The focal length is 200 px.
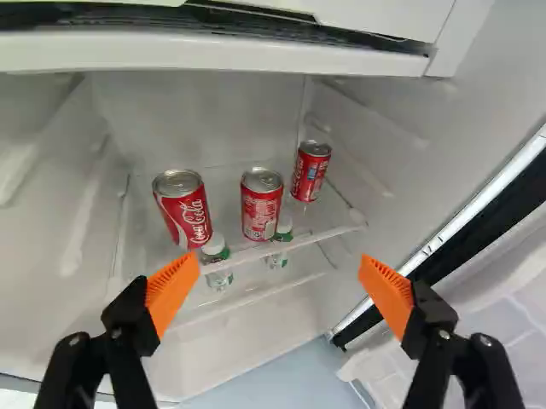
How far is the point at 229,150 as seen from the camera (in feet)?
1.465

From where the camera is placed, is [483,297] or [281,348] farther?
[281,348]

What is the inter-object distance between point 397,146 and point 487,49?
124mm

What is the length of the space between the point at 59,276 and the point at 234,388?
0.490m

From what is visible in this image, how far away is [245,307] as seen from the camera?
593 mm

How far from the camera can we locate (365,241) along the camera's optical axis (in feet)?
1.271

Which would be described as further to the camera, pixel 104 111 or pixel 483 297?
pixel 104 111

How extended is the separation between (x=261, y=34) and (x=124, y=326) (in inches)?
7.39

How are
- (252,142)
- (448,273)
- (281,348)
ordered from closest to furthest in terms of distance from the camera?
(448,273) < (252,142) < (281,348)

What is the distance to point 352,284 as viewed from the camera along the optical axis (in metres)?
0.451

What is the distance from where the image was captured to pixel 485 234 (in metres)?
0.222

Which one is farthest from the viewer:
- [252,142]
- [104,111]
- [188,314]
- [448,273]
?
[252,142]

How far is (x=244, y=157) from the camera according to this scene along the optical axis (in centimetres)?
47.1

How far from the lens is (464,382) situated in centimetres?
9.8

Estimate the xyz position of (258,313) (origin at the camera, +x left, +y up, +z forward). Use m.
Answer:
(0.071, -0.289, 0.589)

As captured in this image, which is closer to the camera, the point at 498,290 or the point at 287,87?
the point at 498,290

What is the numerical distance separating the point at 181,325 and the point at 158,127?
0.368 meters

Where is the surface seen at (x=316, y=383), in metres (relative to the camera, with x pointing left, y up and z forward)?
(-0.086, -0.427, 0.508)

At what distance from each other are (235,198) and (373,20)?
1.398ft

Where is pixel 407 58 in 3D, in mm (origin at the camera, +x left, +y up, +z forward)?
(-110, 138, 175)

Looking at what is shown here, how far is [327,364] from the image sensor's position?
54.1cm

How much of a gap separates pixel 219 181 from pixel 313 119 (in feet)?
0.830

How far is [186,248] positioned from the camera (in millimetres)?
292
